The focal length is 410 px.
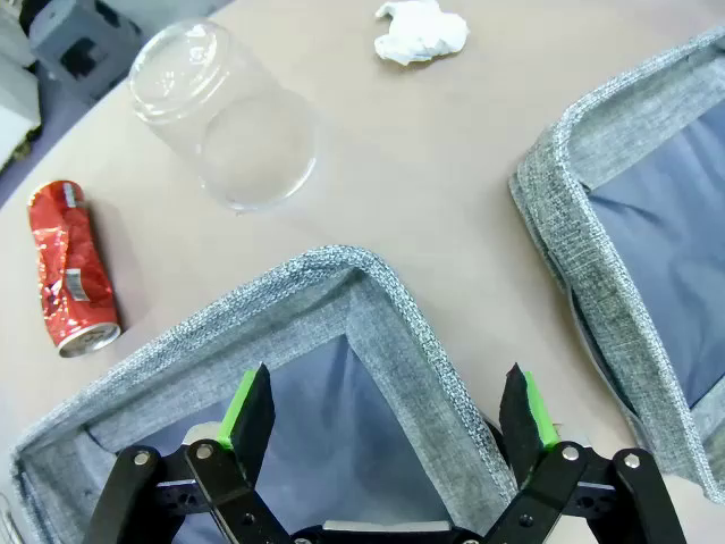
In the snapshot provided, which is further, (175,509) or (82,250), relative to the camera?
(82,250)

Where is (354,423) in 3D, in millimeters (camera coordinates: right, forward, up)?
(-5, 231, -88)

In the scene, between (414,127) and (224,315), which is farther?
(414,127)

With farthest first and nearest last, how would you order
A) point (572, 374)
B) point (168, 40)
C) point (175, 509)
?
point (572, 374) → point (168, 40) → point (175, 509)

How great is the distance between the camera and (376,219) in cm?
25.9

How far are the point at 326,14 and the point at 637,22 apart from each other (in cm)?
30.4

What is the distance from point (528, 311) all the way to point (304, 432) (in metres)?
0.15

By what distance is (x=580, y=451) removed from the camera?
0.09 meters

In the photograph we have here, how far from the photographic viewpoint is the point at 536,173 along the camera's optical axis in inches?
8.24

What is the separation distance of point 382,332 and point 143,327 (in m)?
0.16

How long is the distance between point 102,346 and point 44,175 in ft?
0.57

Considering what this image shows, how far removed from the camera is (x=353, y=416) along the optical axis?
0.23 m

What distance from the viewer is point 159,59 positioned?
0.556 ft

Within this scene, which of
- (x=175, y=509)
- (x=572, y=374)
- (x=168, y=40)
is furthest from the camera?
(x=572, y=374)

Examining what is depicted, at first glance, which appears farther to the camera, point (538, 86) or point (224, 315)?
point (538, 86)

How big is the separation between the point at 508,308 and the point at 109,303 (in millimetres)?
259

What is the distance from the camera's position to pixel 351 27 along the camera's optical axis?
292 mm

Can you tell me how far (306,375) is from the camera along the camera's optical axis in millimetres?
239

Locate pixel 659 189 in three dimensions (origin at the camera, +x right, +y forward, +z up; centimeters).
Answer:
(22.3, 24.8, 6.3)

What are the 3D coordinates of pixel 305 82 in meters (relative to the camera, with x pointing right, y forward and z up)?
(-0.042, 0.283, 0.141)

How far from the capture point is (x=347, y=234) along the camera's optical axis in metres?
0.26

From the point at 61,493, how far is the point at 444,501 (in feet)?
0.89

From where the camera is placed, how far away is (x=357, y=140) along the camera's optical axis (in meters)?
0.27
